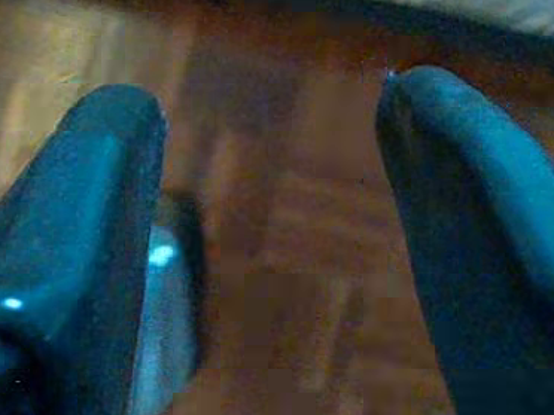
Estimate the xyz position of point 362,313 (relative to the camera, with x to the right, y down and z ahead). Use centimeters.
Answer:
(9.4, 11.7, 68.4)

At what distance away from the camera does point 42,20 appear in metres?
0.624

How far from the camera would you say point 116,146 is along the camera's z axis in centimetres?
7.2

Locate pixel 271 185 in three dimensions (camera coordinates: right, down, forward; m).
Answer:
(-0.007, -0.025, 0.661)

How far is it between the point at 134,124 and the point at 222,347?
2.062ft

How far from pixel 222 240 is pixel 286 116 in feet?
0.503

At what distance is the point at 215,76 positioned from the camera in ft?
2.099

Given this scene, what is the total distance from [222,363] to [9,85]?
385mm

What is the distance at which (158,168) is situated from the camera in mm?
95

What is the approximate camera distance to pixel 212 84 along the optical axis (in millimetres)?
641

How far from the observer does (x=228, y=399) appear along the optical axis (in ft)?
2.276

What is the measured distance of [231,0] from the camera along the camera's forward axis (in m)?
0.627

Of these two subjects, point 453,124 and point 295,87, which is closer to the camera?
point 453,124

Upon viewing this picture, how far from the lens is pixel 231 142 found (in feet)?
2.140

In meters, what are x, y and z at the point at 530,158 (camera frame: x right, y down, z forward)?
(0.028, -0.006, 0.067)

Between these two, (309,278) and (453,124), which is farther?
(309,278)

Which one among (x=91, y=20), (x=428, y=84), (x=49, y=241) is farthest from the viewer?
(x=91, y=20)

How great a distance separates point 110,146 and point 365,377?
2.188 ft

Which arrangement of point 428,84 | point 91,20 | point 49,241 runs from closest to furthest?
point 49,241 < point 428,84 < point 91,20

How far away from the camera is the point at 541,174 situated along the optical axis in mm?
65

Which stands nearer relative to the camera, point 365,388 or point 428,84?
point 428,84

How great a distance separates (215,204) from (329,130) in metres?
0.150

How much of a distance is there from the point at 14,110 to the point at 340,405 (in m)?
0.488
